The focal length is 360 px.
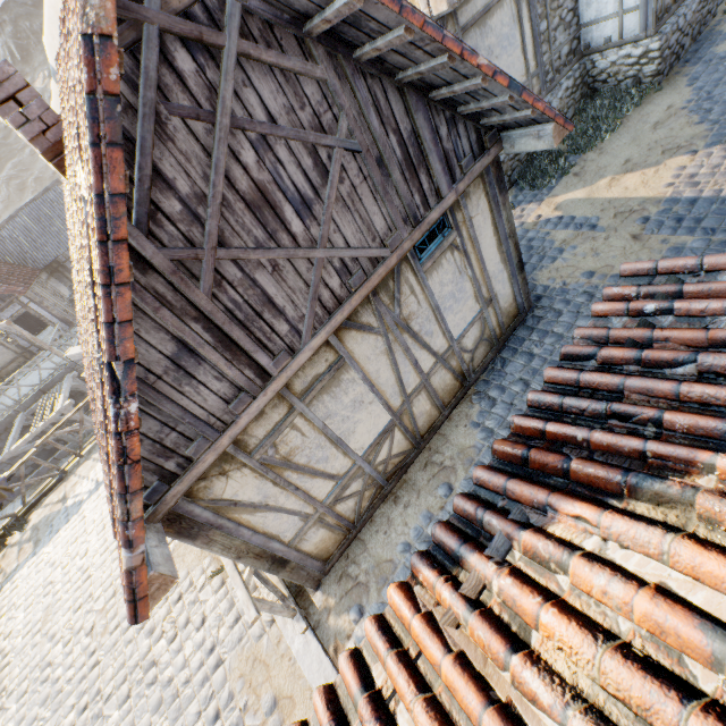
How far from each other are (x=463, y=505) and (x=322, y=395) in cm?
251

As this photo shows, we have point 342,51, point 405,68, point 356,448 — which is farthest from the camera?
point 356,448

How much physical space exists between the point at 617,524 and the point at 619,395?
2.27ft

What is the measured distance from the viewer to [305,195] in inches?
121

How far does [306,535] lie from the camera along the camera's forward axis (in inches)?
189

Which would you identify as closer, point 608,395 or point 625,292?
point 608,395

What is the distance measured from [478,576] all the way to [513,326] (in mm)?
5343

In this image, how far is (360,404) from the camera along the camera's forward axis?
4.64 meters

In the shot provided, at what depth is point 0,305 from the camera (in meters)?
20.3

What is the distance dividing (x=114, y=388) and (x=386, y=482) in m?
4.17

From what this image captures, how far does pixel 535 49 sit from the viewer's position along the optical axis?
8445mm

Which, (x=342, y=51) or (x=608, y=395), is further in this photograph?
(x=342, y=51)

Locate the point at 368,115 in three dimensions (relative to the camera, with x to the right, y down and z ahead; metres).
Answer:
(0.04, -2.15, 3.15)

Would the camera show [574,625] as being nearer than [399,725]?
Yes

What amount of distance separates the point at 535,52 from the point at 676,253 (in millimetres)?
6193

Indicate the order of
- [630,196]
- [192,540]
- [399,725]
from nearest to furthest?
[399,725]
[192,540]
[630,196]

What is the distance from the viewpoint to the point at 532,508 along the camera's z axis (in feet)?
5.52

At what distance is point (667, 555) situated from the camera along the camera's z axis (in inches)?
48.3

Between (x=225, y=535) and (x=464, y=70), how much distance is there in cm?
498

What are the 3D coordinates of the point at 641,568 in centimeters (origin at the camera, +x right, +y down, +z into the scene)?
(99, 73, 129)

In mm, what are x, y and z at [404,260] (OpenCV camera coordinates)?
(494, -1224, 4328)

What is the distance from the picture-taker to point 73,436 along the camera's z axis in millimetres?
19125

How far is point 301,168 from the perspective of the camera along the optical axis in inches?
117
